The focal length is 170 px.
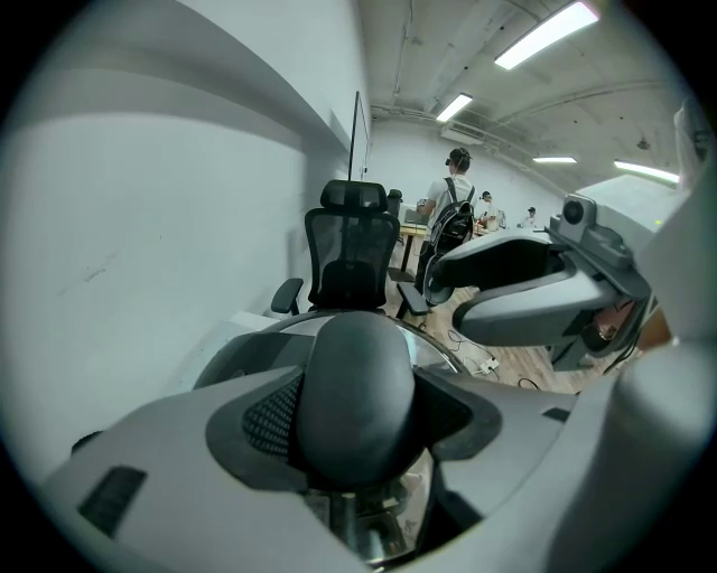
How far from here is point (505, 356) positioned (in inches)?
50.85

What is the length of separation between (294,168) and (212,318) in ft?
2.846

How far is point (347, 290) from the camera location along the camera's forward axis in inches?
38.82

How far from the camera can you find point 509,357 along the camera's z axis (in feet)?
4.192

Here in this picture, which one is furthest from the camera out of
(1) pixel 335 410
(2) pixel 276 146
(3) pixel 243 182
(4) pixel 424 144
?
(4) pixel 424 144

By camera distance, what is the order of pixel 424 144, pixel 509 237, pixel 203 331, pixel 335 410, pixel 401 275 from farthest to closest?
pixel 424 144
pixel 401 275
pixel 203 331
pixel 509 237
pixel 335 410

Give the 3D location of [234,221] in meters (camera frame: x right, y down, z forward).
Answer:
(-0.434, -0.216, 0.497)

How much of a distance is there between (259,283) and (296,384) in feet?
2.478

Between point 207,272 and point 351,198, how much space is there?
0.730m

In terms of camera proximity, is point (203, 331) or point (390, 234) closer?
point (203, 331)

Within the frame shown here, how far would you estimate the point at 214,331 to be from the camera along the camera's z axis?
40.6cm

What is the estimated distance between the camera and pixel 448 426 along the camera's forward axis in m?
0.056

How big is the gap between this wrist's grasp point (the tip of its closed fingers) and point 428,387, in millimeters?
47

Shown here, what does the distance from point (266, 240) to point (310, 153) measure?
0.755 m

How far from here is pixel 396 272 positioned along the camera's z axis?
247.9cm

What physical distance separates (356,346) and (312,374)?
0.028m

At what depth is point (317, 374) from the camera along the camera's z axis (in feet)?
0.258

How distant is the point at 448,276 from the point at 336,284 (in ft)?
2.887

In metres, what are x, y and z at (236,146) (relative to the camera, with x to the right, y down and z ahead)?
(-0.412, -0.464, 0.404)

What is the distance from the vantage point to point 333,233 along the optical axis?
89.8cm

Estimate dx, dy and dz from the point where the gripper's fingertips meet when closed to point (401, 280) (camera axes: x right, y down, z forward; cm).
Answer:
(59.0, -8.5, 219.8)

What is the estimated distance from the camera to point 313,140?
962 mm

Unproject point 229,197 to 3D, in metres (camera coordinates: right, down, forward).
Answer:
(-0.429, -0.283, 0.445)

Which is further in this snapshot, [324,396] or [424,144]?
[424,144]

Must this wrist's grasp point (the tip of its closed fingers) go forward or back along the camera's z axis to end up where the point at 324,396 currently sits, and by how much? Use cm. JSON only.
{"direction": "back", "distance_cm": 4.0}

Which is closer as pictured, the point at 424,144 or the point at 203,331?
the point at 203,331

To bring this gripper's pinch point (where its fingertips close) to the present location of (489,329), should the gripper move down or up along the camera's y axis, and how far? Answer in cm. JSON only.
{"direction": "up", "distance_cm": 3.2}
